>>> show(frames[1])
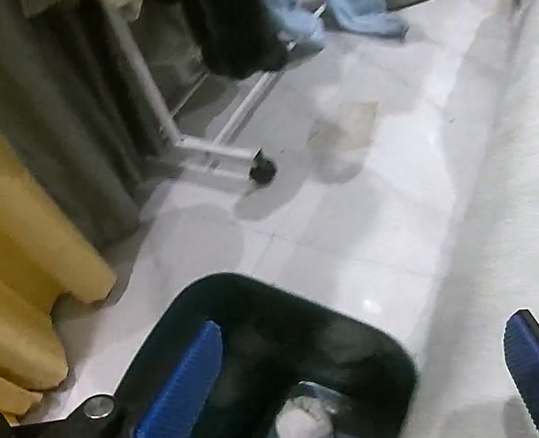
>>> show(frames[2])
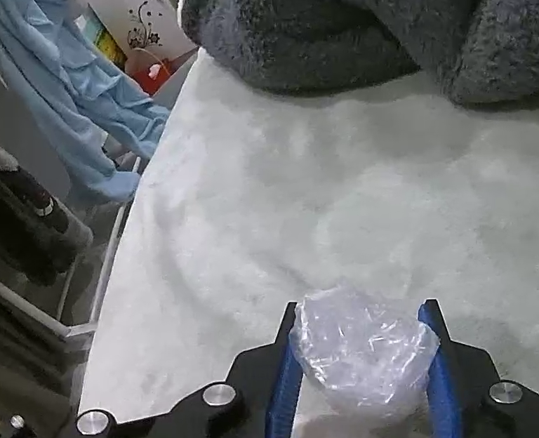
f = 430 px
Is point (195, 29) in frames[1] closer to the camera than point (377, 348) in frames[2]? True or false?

False.

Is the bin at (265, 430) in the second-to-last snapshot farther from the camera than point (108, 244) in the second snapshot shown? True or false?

False.

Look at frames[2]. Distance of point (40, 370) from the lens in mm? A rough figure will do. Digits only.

888

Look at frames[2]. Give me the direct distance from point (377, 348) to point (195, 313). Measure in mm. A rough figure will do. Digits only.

140

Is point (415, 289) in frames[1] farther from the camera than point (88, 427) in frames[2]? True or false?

True.

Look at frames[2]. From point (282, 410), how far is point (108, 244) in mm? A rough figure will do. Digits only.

1200

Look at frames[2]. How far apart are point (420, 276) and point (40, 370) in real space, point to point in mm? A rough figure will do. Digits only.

1013

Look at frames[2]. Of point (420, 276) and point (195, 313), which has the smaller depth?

point (420, 276)

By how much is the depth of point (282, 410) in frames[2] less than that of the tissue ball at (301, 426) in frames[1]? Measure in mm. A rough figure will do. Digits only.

415

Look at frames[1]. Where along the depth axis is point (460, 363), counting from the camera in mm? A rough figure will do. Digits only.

167

